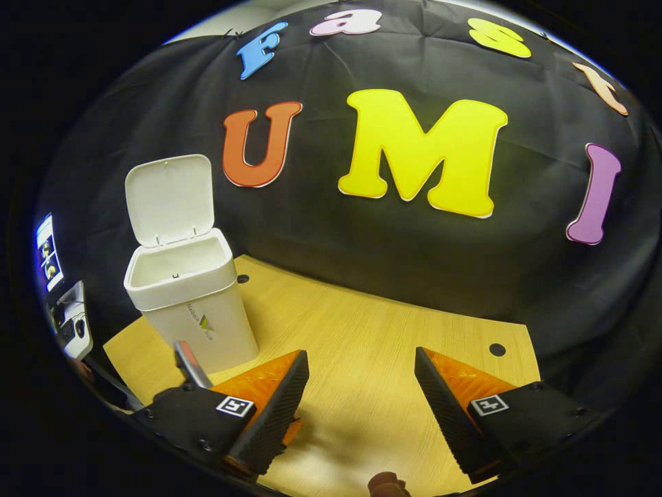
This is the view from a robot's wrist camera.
The spot at pixel (340, 199) has a depth from the camera of 52.2 cm.
The spot at pixel (382, 402) is at a depth of 31.3 cm.
From the look of it, the spot at pixel (435, 138) is 36.5 cm from the camera.
The spot at pixel (243, 192) lies at a distance from the spot at pixel (465, 260) of about 67.4 cm.
Measured from the camera, the spot at pixel (522, 286) is 40.3 cm away.
